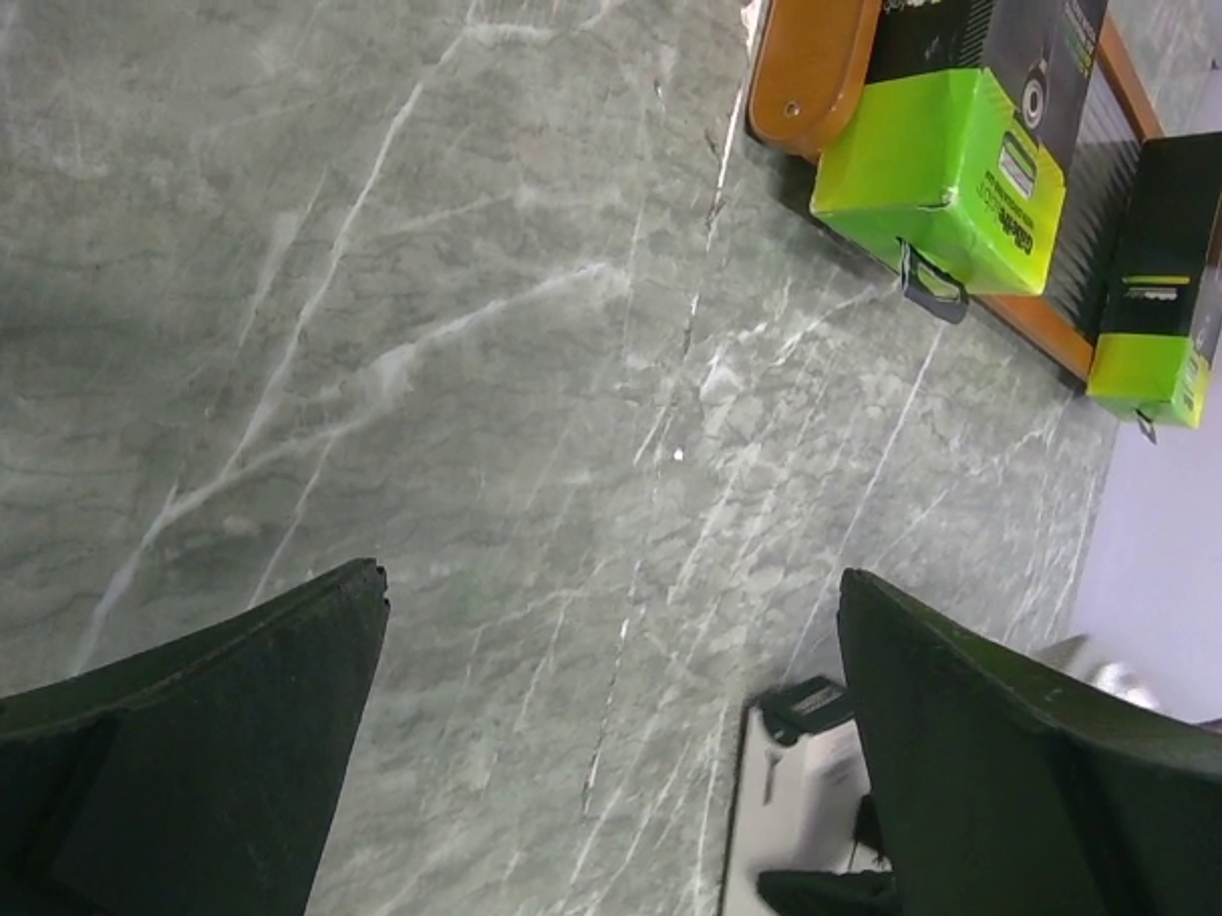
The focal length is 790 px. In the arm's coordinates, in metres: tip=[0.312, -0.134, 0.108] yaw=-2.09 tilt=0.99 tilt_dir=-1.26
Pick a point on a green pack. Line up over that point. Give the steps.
Green pack: pixel (947, 170)
Going straight down, the gripper lands at: (367, 495)
Offset right in the picture: about 0.161 m
Offset up in the picture: about 0.097 m
Picture right, in the arm's axes = (cos(yaw), sin(yaw)) = (cos(-2.09), sin(-2.09)) = (-0.496, -0.868)
Picture up, in the arm's axes = (-sin(yaw), cos(yaw)) = (0.868, -0.496)
Move = offset right * picture right + offset up * picture up = 0.161 * (-0.496, -0.868) + 0.097 * (0.868, -0.496) = (0.004, -0.188) m
Target = tip + move = (0.312, -0.134) + (0.004, -0.188) = (0.316, -0.322) m
Length of the move = sqrt(0.004^2 + (-0.188)^2) = 0.188 m
Lined up already (within 0.02 m)? 0.188 >= 0.02, so no
